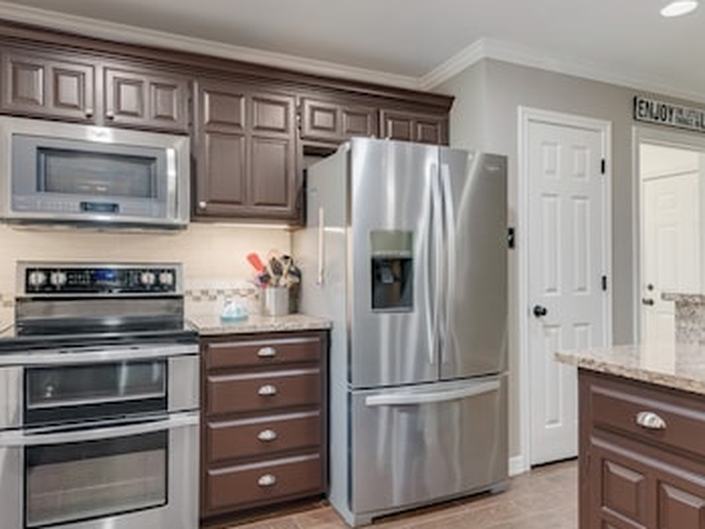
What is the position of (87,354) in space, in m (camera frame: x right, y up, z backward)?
(-1.12, -0.38, -2.20)

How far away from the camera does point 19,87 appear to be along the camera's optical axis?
2.45 m

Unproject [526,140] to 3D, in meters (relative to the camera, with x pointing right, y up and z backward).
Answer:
(1.09, 0.78, -3.26)

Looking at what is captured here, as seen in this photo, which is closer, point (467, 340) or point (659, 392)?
point (659, 392)

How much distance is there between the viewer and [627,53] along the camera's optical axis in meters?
3.29

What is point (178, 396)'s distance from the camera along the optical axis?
93.7 inches

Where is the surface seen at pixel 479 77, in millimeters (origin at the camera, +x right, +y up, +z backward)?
(782, 1149, -3182)

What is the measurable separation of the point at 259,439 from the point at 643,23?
3.05m

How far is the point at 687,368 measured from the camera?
1.44 meters

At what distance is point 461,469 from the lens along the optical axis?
2.78 m

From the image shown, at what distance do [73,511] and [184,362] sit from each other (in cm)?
75

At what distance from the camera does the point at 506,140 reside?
10.5 ft

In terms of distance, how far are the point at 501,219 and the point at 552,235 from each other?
66 centimetres

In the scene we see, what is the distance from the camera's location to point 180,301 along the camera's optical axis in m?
2.80

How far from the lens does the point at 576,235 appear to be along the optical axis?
3.44 m

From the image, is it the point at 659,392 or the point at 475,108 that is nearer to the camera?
the point at 659,392

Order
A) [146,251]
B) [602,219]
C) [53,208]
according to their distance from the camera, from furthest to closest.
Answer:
[602,219], [146,251], [53,208]

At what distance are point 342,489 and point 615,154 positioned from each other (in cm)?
281

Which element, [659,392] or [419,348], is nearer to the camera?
[659,392]

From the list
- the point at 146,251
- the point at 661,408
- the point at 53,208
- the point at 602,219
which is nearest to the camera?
the point at 661,408

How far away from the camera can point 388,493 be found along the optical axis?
2603 mm

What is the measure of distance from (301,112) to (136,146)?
97 cm

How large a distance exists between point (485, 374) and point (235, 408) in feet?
4.42
